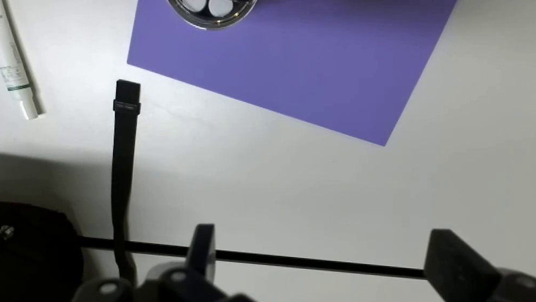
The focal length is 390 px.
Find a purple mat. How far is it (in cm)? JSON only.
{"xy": [300, 69], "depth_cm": 45.7}
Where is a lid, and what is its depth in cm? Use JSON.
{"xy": [215, 17], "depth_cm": 34.5}
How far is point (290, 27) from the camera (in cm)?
43.6
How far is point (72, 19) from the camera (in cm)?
42.4
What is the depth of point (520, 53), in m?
0.460
